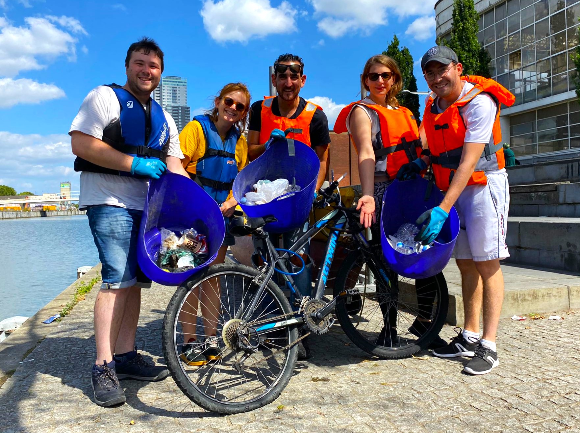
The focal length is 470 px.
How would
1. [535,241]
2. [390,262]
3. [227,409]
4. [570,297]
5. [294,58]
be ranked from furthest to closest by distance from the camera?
[535,241]
[570,297]
[294,58]
[390,262]
[227,409]

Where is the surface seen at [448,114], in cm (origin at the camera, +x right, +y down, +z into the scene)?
(114, -73, 334)

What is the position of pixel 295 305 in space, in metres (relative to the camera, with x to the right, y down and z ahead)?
(0.04, 0.62, 3.24)

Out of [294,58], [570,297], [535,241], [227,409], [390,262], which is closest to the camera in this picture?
[227,409]

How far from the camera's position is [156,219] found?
3.03 metres

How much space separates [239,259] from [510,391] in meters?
3.52

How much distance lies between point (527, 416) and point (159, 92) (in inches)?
158

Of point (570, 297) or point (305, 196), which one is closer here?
point (305, 196)

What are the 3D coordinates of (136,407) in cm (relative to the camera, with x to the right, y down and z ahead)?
(-93, 116, 283)

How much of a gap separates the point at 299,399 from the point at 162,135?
1.93 meters

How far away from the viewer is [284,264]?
3.23 m

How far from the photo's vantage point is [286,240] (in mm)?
3568

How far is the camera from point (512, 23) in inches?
1094

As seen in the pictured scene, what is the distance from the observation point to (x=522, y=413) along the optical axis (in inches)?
100

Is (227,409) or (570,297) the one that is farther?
(570,297)

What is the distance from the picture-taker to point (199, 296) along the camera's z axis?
3.04 meters

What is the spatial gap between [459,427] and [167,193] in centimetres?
216

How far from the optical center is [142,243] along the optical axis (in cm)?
271

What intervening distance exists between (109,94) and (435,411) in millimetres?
2705

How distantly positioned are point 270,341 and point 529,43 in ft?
95.6

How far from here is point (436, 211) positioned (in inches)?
119

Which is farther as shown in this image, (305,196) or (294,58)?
(294,58)

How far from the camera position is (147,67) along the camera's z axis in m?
3.04
